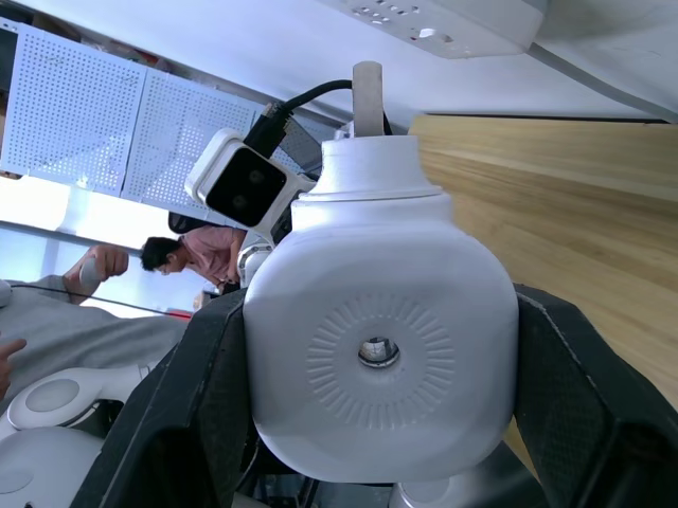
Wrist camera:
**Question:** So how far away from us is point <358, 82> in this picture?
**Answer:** 9.7 centimetres

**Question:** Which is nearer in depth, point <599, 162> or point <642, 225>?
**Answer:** point <642, 225>

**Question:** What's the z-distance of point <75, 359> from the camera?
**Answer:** 86.7 centimetres

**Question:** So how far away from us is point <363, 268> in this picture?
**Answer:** 7.9 centimetres

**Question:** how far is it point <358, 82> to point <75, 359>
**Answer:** 98.8 centimetres

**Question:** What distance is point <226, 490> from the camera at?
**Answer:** 6.9 centimetres

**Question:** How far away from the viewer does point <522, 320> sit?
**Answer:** 8.4 centimetres

